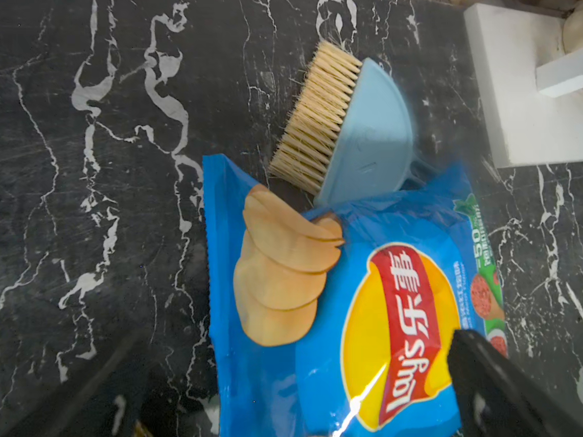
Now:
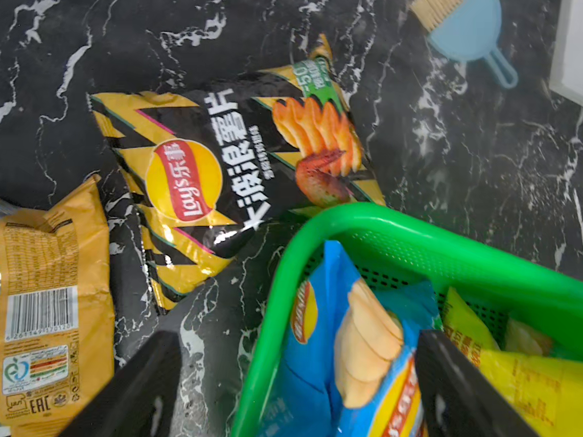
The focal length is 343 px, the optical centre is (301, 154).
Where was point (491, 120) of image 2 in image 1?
hidden
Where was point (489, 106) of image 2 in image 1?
hidden
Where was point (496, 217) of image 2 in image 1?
hidden
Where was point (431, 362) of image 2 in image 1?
on the gripper
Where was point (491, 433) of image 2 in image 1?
on the gripper
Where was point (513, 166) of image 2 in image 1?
hidden
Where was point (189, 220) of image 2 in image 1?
out of view
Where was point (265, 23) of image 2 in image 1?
out of view
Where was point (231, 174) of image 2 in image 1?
out of view
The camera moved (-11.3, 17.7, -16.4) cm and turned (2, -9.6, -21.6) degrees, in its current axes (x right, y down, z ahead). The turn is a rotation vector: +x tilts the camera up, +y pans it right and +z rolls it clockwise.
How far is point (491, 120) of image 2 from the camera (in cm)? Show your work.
Match in image 1: hidden, so can't triangulate
Depth by eye ≈ 41.5 cm
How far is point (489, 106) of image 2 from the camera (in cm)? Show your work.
Match in image 1: hidden, so can't triangulate
Depth by eye ≈ 41.6 cm
